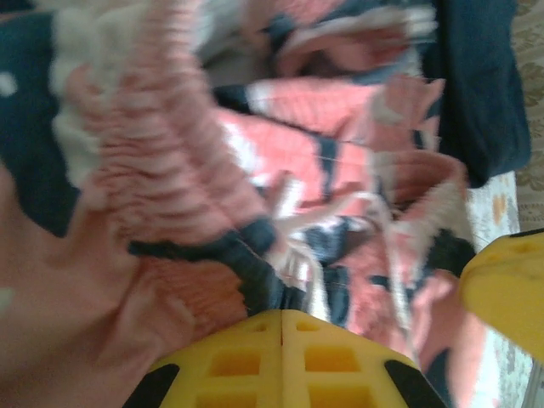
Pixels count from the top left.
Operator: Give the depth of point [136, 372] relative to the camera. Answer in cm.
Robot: 8.7 cm
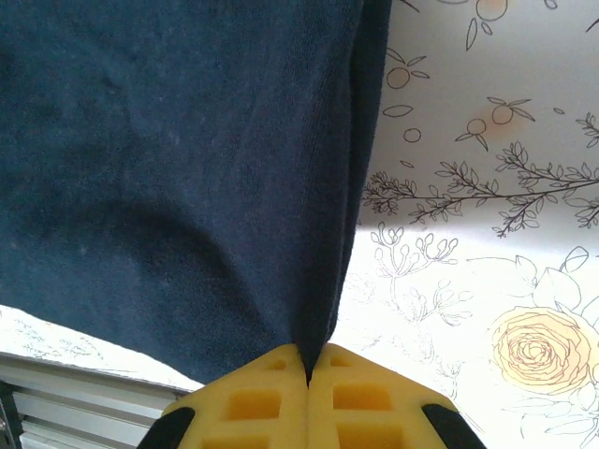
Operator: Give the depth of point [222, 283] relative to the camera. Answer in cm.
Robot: 17.7 cm
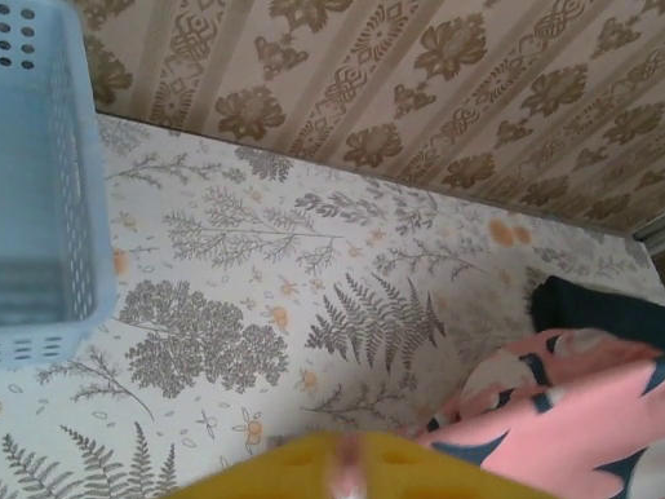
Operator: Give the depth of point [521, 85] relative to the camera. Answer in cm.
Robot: 50.7 cm
